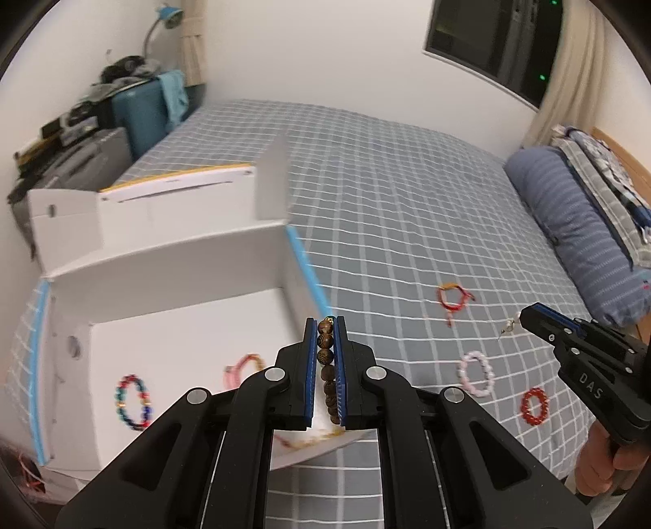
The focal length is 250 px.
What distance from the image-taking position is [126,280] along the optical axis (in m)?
0.230

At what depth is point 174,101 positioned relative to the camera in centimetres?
68.3

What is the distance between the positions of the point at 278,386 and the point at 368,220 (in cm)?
48.2

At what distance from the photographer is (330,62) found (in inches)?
31.28

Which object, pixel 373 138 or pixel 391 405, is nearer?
pixel 391 405

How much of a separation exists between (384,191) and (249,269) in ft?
1.479

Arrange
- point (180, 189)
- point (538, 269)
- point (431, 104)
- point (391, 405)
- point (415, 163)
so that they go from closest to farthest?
point (391, 405), point (180, 189), point (538, 269), point (415, 163), point (431, 104)

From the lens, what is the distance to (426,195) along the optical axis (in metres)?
0.654

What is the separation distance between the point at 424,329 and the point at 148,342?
1.293 feet

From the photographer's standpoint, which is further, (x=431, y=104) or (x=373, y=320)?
(x=431, y=104)

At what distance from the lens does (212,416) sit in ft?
0.202

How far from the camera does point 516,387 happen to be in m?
0.285

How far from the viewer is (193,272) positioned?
0.888ft

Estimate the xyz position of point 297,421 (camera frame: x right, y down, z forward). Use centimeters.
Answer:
(-0.8, 4.6, 6.5)

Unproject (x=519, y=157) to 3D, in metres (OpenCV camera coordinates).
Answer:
(0.873, -0.491, 0.777)

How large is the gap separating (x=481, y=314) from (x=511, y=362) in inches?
4.25

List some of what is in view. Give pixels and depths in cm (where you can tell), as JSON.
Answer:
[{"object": "multicolor bead bracelet", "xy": [132, 401]}, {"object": "open white box", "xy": [179, 322], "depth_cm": 29.3}, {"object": "pink bracelet", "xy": [231, 378]}, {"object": "blue-edged wall", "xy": [307, 269], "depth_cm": 24.3}, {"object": "brown wooden-bead bracelet", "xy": [326, 368]}]

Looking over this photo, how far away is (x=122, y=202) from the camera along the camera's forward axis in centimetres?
35.3
